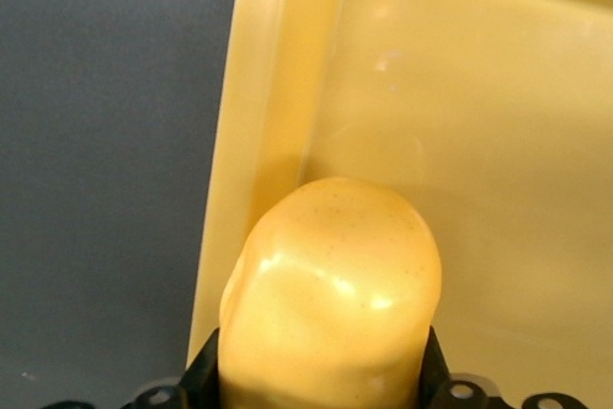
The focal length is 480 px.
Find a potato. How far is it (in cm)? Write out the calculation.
Pixel: (332, 320)
Edges: (220, 325), (429, 333)
Size in the image = sqrt((429 - 220)^2 + (333 - 325)^2) = 209 px
True size: about 5.7 cm
Depth = focal length * true size / size in the image = 480 * 5.7 / 209 = 13.1 cm
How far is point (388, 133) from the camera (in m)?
0.17
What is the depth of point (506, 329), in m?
0.19
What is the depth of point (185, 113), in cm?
17.7
